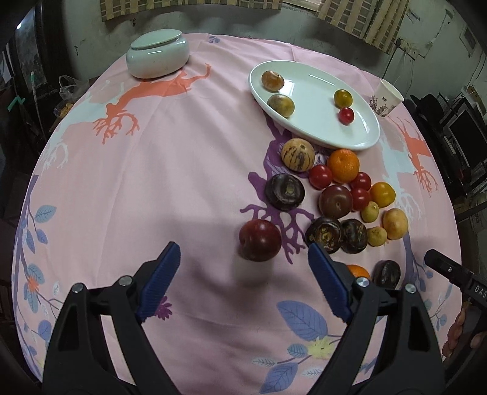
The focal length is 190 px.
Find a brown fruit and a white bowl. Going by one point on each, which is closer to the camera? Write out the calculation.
Brown fruit: at (298, 152), depth ≈ 20.4 cm
White bowl: at (158, 52), depth ≈ 24.5 cm
Compare the depths: 20.4 < 24.5
Closer to the camera: brown fruit
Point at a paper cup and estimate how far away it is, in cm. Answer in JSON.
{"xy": [386, 97], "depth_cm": 27.7}
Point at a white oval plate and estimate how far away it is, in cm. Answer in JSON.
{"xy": [312, 88], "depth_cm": 32.5}
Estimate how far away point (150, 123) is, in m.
0.235
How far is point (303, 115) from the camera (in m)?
0.275
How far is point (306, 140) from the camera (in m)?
0.238
